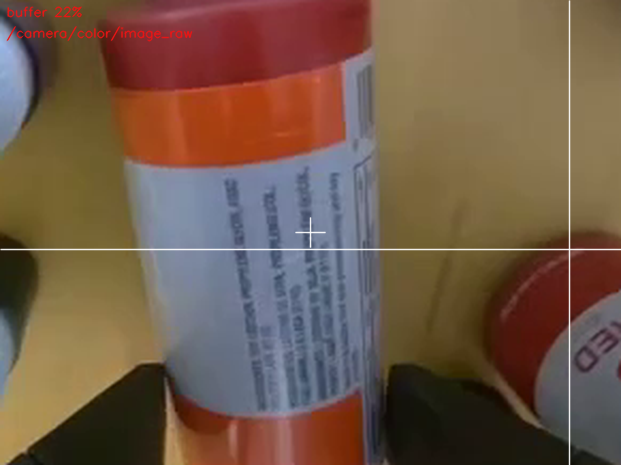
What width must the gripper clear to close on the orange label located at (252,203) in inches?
1.1 inches.
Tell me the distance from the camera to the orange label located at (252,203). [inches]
3.0 inches.
